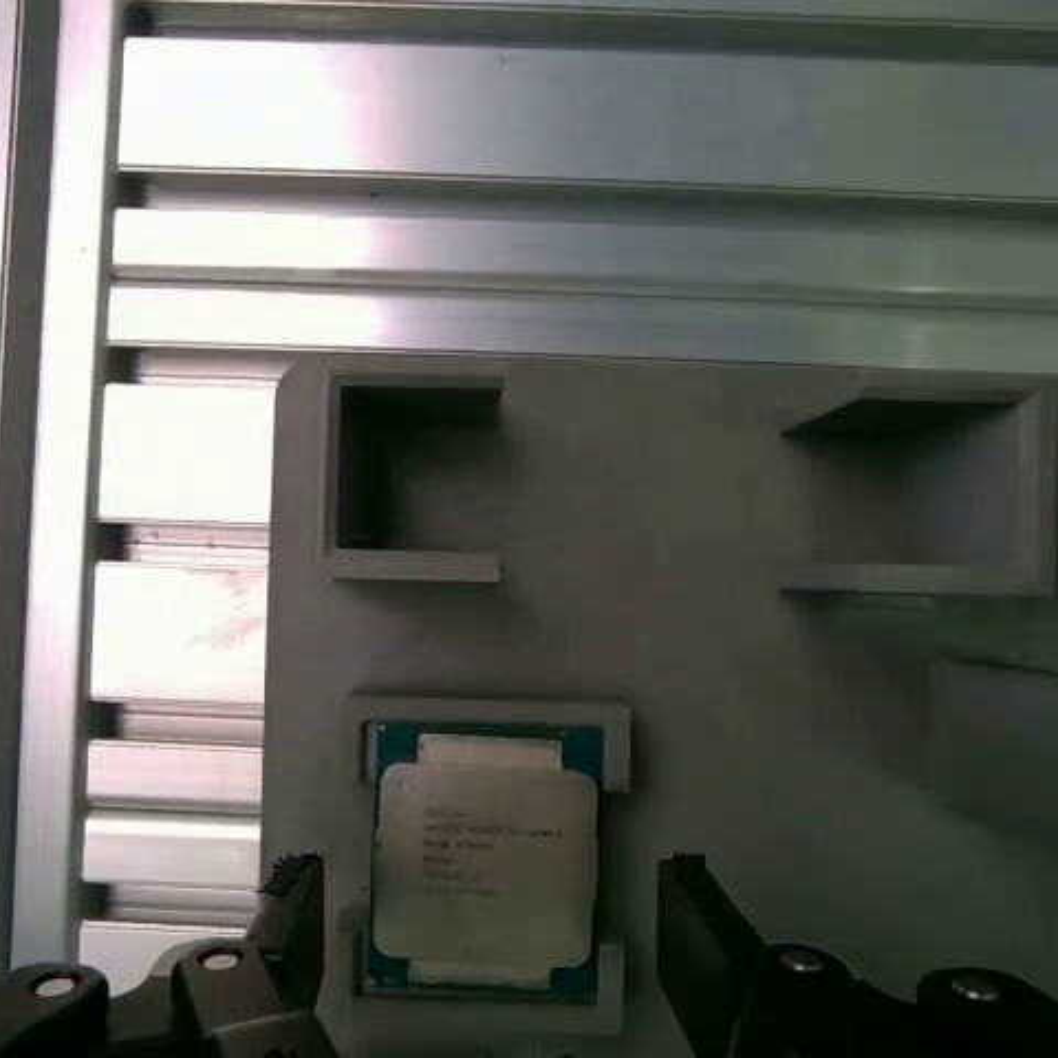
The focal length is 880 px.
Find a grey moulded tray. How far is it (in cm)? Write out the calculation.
Pixel: (929, 479)
Edge pixels: (803, 483), (1052, 483)
Size in pixels = 1052 - 803 = 249 px
Actual size ~ 4.7 cm
Distance from the camera = focal length * actual size / size in pixels = 880 * 4.7 / 249 = 16.6 cm
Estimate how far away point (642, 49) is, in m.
0.195
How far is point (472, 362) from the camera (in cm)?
18.7
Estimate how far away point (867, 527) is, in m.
0.184
